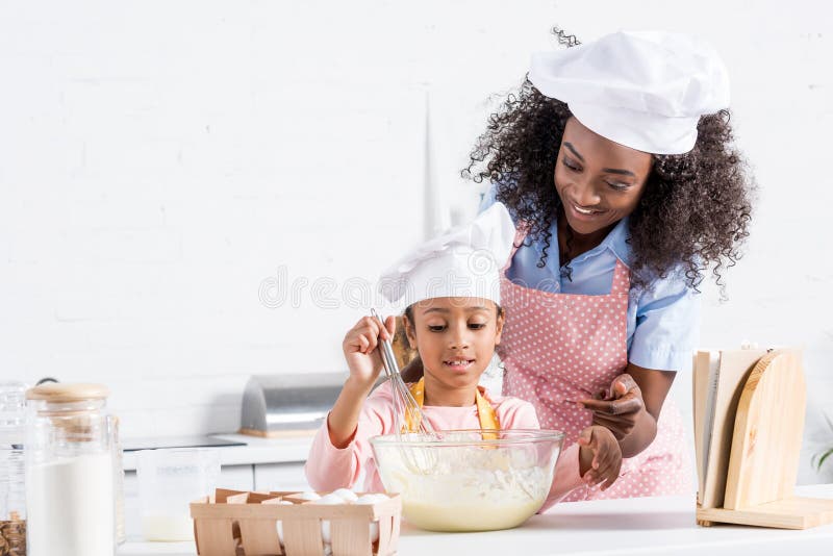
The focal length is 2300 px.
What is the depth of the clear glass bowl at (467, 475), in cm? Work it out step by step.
Edges: (374, 455), (560, 452)
Real size ≈ 25.4 cm
Size in pixels = √((560 − 374)² + (455 − 452)²) = 186 px
Distance from the camera = focal length × real size / size in pixels = 2300 × 25.4 / 186 = 314.1 cm
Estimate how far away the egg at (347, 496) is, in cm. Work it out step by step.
Edges: (334, 494), (358, 496)
Real size ≈ 3.1 cm
Size in pixels = √((358 − 334)² + (496 − 494)²) = 24 px
Distance from the camera = focal length × real size / size in pixels = 2300 × 3.1 / 24 = 297.1 cm
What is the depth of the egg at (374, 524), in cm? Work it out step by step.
Edges: (384, 494), (371, 541)
Real size ≈ 6.3 cm
Size in pixels = √((384 − 371)² + (541 − 494)²) = 49 px
Distance from the camera = focal length × real size / size in pixels = 2300 × 6.3 / 49 = 295.7 cm
